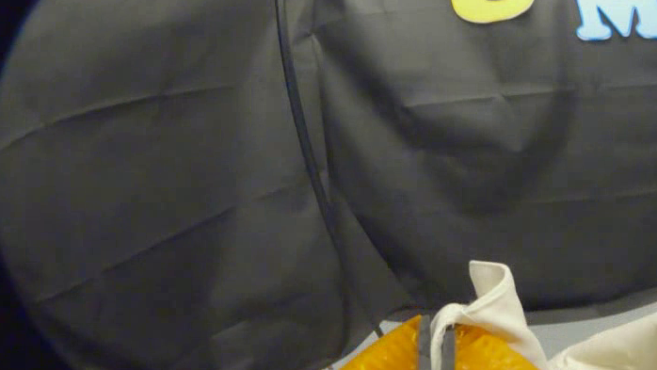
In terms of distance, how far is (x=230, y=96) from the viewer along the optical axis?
82.2 centimetres

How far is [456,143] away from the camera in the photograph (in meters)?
0.782

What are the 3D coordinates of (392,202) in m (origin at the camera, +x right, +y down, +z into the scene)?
(0.208, 0.067, 0.961)

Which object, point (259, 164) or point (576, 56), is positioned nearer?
point (576, 56)

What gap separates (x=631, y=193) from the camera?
20.39 inches

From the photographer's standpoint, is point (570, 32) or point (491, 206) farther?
point (491, 206)

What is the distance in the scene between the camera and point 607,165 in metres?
0.541

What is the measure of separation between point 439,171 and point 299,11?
80.6 cm

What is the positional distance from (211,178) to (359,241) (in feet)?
1.925

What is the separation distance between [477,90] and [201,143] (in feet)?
2.545

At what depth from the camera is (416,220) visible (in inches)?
36.94

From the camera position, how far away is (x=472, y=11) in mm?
647

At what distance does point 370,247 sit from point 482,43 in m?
0.888

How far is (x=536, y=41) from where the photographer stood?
0.567 m

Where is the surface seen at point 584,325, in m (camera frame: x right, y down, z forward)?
(0.835, 0.612, 0.666)

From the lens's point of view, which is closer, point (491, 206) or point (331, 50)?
point (491, 206)

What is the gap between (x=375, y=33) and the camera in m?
0.832

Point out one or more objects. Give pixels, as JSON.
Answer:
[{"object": "black rail", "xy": [296, 108]}]
